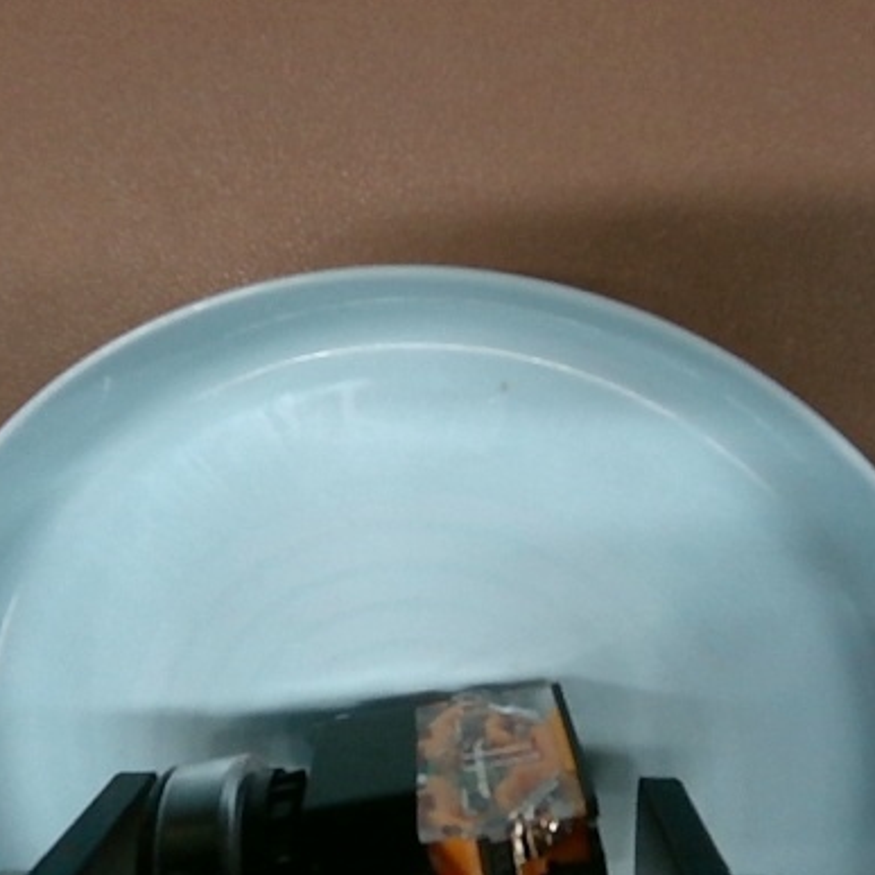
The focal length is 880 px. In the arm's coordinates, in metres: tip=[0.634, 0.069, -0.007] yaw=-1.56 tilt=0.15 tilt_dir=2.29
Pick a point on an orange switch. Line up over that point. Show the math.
Orange switch: at (446, 842)
Spot straight below the gripper: (397, 831)
Gap right in the image ≈ 0.014 m
Gap up in the image ≈ 0.023 m
Image right, in the arm's axes = (cos(yaw), sin(yaw)) = (cos(-1.56), sin(-1.56)) = (0.011, -1.000)
Image up, in the arm's axes = (-sin(yaw), cos(yaw)) = (1.000, 0.011)
Move = gap right × image right + gap up × image up = 0.014 × (0.011, -1.000) + 0.023 × (1.000, 0.011) = (0.023, -0.014) m
Goal = tip + move = (0.634, 0.069) + (0.023, -0.014) = (0.657, 0.055) m
Distance to move = √(0.023² + (-0.014)²) = 0.027 m
Already lined up (within 0.02 m)? 0.027 ≥ 0.02, so no
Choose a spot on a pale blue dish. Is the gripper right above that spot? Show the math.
Pale blue dish: at (401, 469)
Spot straight below the gripper: (397, 831)
Gap right in the image ≈ 0.005 m
Gap up in the image ≈ 0.070 m
Image right, in the arm's axes = (cos(yaw), sin(yaw)) = (cos(-1.56), sin(-1.56)) = (0.011, -1.000)
Image up, in the arm's axes = (-sin(yaw), cos(yaw)) = (1.000, 0.011)
Move = gap right × image right + gap up × image up = 0.005 × (0.011, -1.000) + 0.070 × (1.000, 0.011) = (0.070, -0.004) m
Goal = tip + move = (0.634, 0.069) + (0.070, -0.004) = (0.704, 0.065) m
Distance to move = √(0.070² + (-0.004)²) = 0.070 m
Lined up (within 0.02 m)? 0.070 ≥ 0.02, so no
